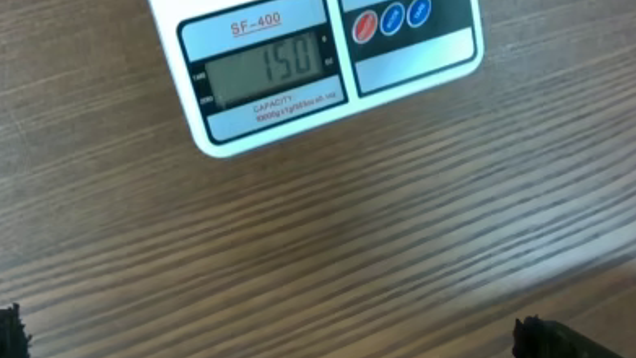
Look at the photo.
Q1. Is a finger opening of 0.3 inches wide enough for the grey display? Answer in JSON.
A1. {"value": false}

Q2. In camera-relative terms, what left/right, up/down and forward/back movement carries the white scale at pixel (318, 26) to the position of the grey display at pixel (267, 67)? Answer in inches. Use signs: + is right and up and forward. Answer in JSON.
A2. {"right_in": -0.9, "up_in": -0.7, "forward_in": -0.1}

